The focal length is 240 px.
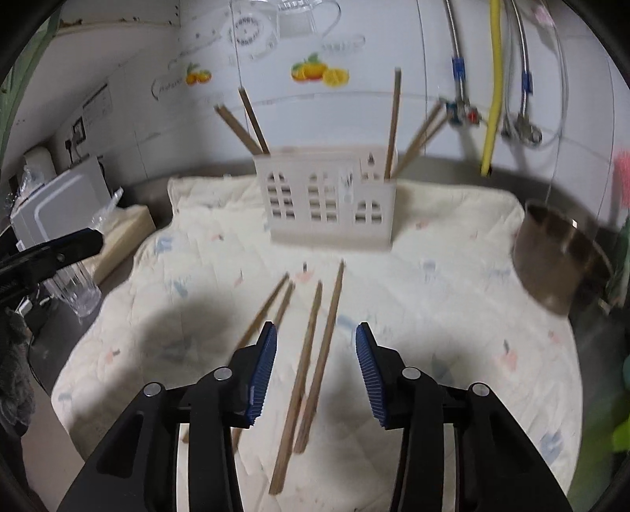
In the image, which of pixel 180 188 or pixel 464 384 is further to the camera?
pixel 180 188

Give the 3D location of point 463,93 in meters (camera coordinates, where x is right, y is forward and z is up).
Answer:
(0.239, 0.256, 0.280)

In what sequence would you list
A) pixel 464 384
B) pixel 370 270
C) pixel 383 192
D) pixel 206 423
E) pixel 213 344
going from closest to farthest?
pixel 206 423 < pixel 464 384 < pixel 213 344 < pixel 383 192 < pixel 370 270

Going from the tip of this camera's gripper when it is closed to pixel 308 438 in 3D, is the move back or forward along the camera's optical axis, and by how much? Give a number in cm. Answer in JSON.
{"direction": "forward", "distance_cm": 3.2}

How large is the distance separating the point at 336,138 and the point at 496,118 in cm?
30.8

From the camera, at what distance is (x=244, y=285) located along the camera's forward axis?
1.041 feet

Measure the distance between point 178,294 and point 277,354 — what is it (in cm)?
18.6

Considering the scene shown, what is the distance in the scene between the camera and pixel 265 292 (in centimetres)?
30.3

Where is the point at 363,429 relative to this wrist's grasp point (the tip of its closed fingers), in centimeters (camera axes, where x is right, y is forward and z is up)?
(3.9, 3.4, -9.6)

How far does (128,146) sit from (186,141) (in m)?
0.22

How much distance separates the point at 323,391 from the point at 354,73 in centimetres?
45.4

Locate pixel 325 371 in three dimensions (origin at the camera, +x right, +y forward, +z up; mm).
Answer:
(10, 211, -97)

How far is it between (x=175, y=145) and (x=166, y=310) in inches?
15.30

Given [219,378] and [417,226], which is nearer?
[219,378]

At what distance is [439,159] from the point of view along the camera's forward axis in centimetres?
35.7

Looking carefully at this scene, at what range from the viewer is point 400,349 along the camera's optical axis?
21.9 centimetres

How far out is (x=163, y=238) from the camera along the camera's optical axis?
415 millimetres

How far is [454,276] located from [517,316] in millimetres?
107

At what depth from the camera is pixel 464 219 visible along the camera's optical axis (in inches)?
14.74

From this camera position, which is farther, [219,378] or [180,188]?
[180,188]

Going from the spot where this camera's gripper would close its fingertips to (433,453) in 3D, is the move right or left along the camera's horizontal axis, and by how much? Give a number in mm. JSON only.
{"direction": "right", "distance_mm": 30}

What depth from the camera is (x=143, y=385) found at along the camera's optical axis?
0.20 meters

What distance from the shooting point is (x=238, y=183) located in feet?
1.40

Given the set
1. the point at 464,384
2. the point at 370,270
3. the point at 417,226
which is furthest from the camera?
the point at 417,226

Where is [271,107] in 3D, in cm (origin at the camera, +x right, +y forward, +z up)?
(-7.9, 37.0, 29.4)

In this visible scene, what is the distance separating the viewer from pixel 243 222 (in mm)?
450

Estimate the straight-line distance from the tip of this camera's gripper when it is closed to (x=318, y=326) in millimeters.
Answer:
126
